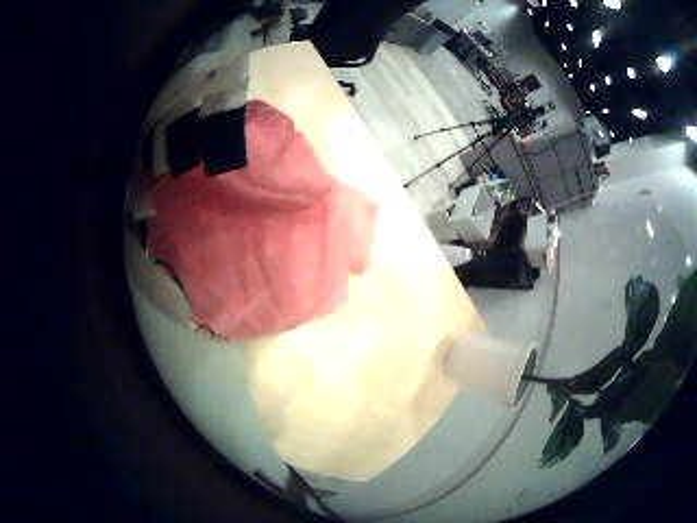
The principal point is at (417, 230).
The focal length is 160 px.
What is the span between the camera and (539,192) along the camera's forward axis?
1.569 metres

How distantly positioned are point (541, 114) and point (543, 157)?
768 millimetres

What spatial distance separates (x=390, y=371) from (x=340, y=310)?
18.4 cm

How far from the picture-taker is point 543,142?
129.2 cm

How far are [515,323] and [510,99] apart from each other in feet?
17.821

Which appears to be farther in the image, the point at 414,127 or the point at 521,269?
the point at 414,127

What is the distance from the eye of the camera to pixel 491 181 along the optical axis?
1.555 m

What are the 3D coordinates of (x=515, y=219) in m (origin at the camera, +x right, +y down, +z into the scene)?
(0.860, -0.100, 1.323)

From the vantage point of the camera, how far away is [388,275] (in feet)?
1.068

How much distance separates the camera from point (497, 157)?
1.605 metres

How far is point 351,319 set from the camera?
0.262m

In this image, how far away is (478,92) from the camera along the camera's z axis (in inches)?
133.34

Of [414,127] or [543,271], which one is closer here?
[543,271]

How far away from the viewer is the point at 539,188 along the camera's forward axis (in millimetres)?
1545

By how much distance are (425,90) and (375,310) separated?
2.635m

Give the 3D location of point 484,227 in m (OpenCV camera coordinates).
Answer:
(0.553, -0.021, 1.307)

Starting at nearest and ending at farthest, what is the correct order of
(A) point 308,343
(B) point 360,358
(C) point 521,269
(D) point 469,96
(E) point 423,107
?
(A) point 308,343, (B) point 360,358, (C) point 521,269, (E) point 423,107, (D) point 469,96

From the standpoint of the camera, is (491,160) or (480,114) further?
(480,114)

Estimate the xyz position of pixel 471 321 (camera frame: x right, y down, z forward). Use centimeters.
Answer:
(17.2, 29.4, 47.1)

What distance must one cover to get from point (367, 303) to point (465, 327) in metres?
0.332

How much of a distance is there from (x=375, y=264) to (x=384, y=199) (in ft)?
0.459

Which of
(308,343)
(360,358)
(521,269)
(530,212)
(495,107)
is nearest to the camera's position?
(308,343)

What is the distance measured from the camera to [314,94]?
26.2 cm
